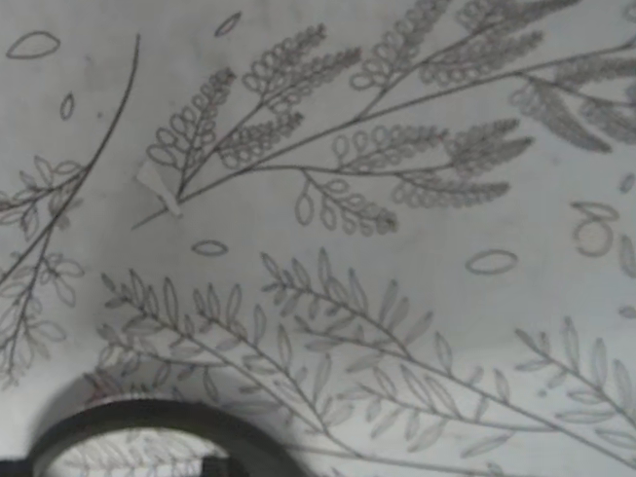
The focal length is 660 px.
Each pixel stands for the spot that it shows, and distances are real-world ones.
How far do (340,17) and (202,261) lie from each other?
45 mm

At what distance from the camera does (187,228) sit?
0.372 feet

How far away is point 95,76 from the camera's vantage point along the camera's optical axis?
0.102 metres

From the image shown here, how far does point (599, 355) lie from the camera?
0.445 ft

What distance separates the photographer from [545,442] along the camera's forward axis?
0.139m

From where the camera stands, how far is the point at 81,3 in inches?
3.87

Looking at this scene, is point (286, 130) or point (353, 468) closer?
point (286, 130)

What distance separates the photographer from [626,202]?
0.422ft

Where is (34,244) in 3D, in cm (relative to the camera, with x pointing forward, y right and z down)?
(10.8, -4.9, 0.2)

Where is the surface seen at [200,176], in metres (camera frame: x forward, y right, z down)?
(0.111, -0.020, -0.010)

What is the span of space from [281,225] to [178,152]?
21 millimetres

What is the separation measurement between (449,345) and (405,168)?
0.030 meters

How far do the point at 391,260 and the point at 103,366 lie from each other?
53 mm

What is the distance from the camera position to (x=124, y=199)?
10.9 cm

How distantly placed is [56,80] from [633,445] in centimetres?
11.6

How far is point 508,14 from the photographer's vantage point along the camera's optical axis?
0.378 feet

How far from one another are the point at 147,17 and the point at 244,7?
0.016 meters

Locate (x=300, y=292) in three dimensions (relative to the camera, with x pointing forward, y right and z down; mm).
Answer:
(121, -4, 8)

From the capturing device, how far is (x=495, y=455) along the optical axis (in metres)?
0.138
